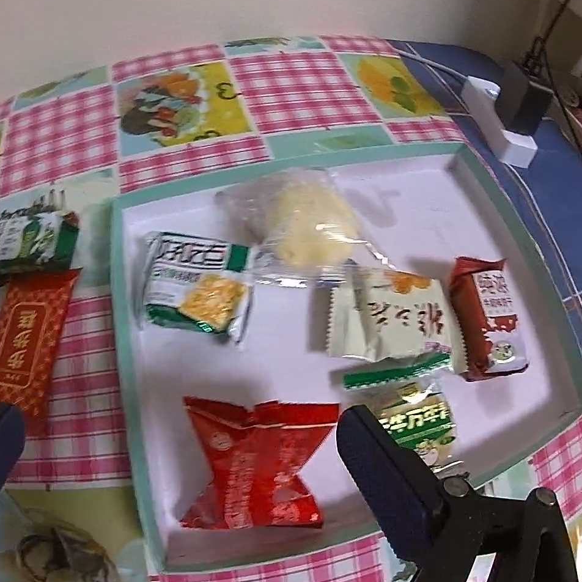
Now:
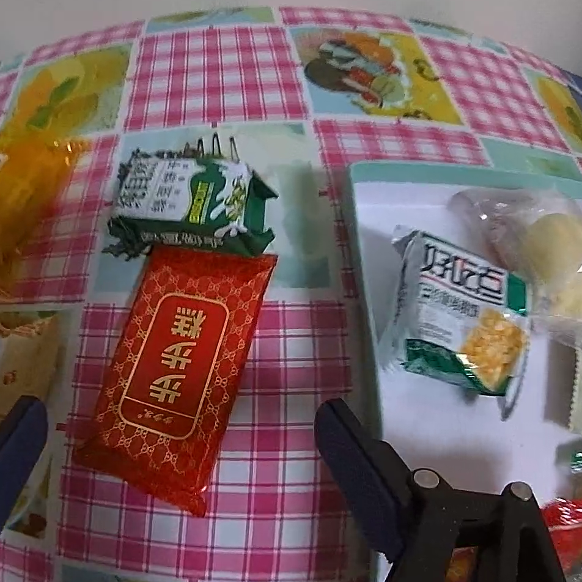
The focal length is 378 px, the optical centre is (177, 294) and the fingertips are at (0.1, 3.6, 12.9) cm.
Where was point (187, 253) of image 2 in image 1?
[28, 277]
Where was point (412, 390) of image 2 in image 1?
[173, 339]
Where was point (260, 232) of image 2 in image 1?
[63, 256]
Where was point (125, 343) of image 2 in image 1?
out of view
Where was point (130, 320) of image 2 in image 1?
out of view
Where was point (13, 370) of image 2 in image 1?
out of view
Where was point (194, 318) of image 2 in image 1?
[30, 316]
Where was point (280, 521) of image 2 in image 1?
[93, 436]
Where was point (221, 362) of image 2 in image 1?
[44, 339]
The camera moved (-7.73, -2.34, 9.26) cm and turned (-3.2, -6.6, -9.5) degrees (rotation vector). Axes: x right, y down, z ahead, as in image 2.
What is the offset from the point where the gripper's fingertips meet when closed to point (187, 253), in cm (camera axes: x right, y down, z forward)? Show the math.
Match in image 1: (28, 277)
Lens distortion: too large to triangulate
Depth by eye ≈ 17.1 cm
Right of the camera = (x - centre x) · depth / focal length = (187 - 177) · 17.1 / 378 = 0.5 cm
Down from the camera = (y - centre y) · depth / focal length = (253 - 294) · 17.1 / 378 = -1.9 cm
Offset = (right, down, depth) - fingertips = (0.5, -1.9, 17.1) - (0.1, 3.6, 12.9) = (0.4, -5.5, 4.2) cm
Between the fingers? no
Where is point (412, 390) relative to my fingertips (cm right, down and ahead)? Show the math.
Match in image 1: (173, 339)
Lens distortion: too large to triangulate
Depth by eye ≈ 12.9 cm
Right of the camera ≈ 9.6 cm
Down from the camera ≈ 3.9 cm
Offset = (right, down, depth) - fingertips = (9.6, 3.9, 12.9) - (0.1, 3.6, 12.9) = (9.5, 0.3, 0.0) cm
Between the fingers? no
